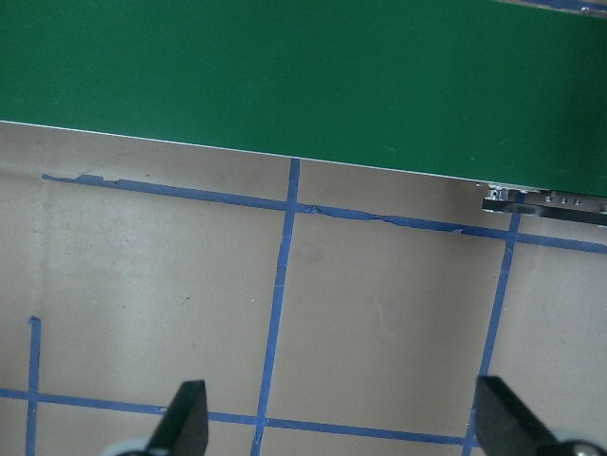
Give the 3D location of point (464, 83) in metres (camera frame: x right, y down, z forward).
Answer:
(0.136, -0.124, 0.377)

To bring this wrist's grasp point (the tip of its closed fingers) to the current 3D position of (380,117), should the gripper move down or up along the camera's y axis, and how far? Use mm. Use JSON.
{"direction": "up", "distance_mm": 152}

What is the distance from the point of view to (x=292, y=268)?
1.532 ft

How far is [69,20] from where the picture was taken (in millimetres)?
357

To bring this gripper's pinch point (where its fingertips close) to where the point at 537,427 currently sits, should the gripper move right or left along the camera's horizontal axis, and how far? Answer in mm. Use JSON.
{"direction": "right", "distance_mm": 47}

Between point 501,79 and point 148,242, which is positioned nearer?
point 501,79

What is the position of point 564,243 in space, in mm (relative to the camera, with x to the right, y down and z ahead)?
(280, 17, 476)

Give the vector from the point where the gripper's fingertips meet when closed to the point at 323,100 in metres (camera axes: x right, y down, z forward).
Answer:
(0.004, -0.166, 0.213)

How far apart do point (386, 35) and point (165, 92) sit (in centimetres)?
19.0

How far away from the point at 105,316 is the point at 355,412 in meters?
0.291

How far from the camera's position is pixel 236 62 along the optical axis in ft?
1.202

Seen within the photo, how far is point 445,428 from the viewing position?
1.646 feet

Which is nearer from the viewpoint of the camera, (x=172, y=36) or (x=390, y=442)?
(x=172, y=36)

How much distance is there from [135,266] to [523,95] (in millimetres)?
404

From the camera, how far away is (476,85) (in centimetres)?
37.8

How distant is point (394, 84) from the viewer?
37.4 cm

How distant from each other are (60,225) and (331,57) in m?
0.317

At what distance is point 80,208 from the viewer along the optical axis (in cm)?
44.9

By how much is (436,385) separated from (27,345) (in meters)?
0.447

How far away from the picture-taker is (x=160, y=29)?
0.361 m

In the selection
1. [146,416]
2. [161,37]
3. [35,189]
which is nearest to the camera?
[161,37]

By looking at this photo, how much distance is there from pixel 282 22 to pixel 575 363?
0.476 metres

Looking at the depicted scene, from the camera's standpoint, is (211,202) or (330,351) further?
(330,351)

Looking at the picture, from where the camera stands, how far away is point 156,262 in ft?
1.509

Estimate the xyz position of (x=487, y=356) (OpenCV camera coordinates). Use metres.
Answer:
(0.202, 0.143, 0.491)

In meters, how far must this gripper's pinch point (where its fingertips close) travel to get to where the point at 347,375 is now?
0.345

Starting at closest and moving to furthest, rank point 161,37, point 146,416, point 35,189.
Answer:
point 161,37
point 35,189
point 146,416
